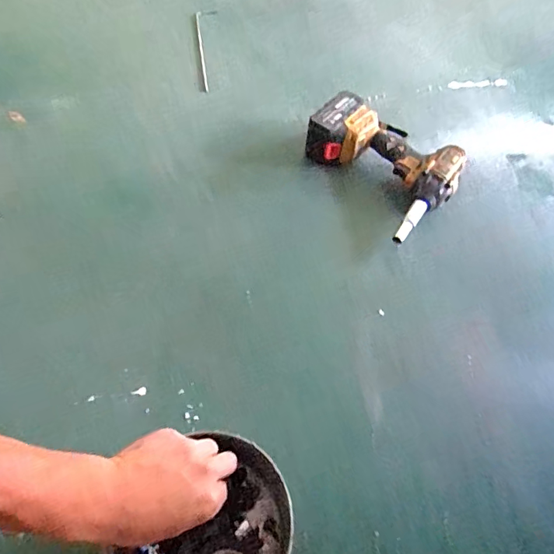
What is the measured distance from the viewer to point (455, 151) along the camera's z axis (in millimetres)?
713

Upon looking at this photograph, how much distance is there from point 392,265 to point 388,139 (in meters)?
0.224

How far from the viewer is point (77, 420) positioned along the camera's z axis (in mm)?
503

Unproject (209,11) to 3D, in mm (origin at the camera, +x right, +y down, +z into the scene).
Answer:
(-156, -610, 1040)

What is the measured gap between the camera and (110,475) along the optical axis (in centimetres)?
34.4

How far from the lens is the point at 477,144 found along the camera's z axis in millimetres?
832

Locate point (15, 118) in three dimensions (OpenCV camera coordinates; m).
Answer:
(-0.478, -0.289, 0.826)

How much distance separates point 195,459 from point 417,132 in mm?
707

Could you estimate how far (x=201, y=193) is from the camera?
777mm

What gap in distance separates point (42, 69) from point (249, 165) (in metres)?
0.814

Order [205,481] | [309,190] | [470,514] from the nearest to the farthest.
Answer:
[205,481] → [470,514] → [309,190]

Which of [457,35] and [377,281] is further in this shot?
[457,35]

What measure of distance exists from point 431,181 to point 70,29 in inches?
42.75

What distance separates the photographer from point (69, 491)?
0.320 metres

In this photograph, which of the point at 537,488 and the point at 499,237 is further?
the point at 499,237

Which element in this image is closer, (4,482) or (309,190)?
(4,482)

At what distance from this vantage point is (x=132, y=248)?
2.371 feet

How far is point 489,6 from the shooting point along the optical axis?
116.1 cm

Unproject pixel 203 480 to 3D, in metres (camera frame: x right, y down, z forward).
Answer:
(-0.061, 0.168, 0.372)

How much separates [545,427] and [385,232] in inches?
12.63

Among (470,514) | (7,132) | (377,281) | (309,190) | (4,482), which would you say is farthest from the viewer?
(7,132)

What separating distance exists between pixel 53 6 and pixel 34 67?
6.70 inches

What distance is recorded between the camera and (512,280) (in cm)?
65.0
